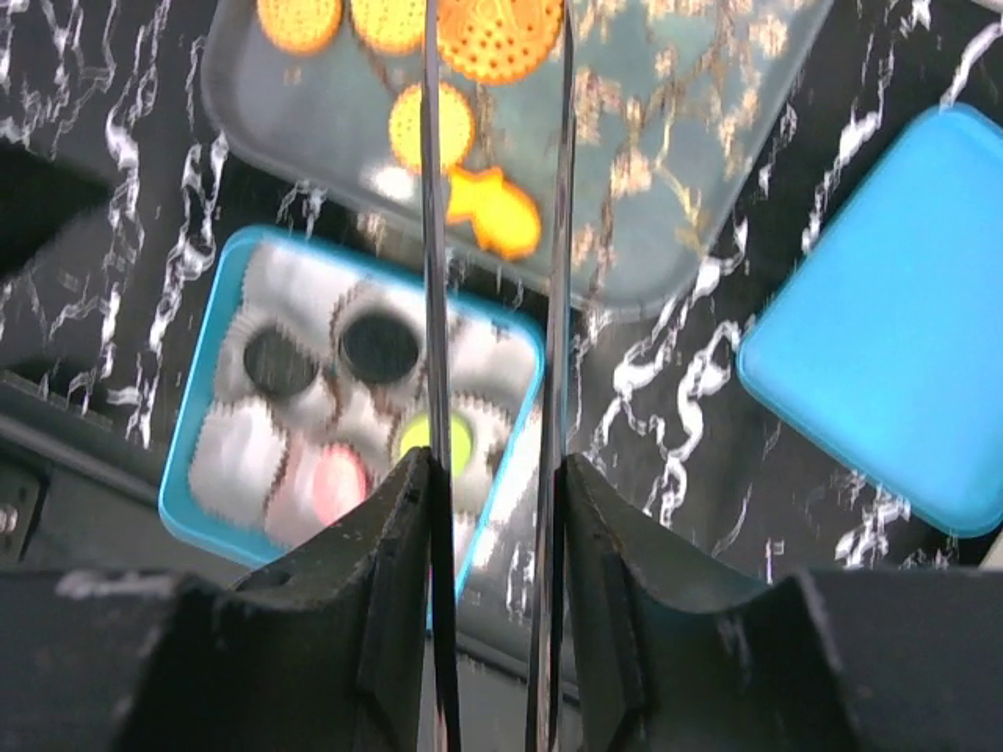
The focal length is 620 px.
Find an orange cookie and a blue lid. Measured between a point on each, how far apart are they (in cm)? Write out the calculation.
Orange cookie: pixel (298, 27), depth ≈ 33.9 cm
Blue lid: pixel (875, 353), depth ≈ 35.8 cm
Offset across the image ≈ 37.9 cm
Depth offset = 35.8 - 33.9 = 1.9 cm
Distance = √(offset across the image² + depth offset²) = √(37.9² + 1.9²) = 37.9 cm
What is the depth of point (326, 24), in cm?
33.7
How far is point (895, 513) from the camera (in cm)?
37.7
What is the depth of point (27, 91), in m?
0.38
